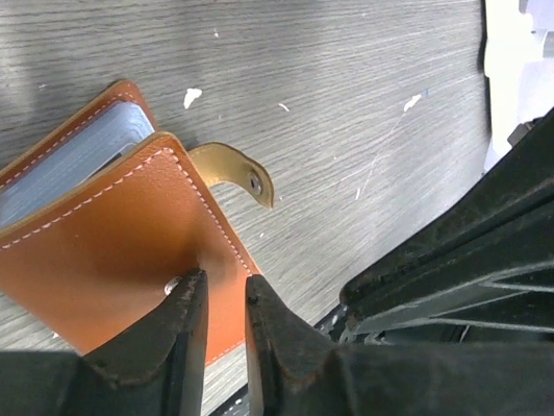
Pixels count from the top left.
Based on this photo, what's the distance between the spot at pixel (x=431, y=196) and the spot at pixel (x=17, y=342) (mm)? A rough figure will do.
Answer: around 422 millimeters
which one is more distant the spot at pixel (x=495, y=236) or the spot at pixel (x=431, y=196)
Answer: the spot at pixel (x=431, y=196)
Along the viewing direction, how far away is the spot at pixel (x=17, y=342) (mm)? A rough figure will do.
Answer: around 149 millimeters
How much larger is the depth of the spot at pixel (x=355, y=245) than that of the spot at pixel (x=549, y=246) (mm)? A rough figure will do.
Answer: around 257 millimeters
